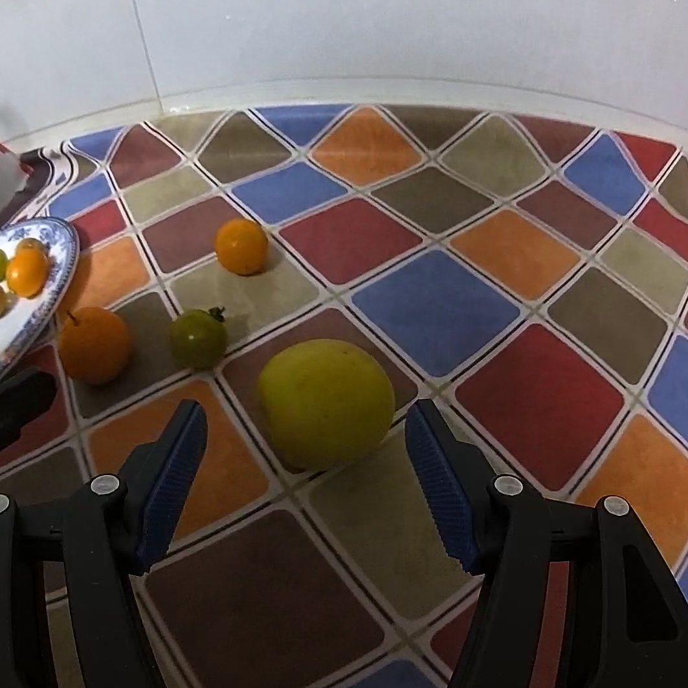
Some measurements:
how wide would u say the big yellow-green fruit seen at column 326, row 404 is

46 mm.

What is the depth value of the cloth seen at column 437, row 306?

203 mm.

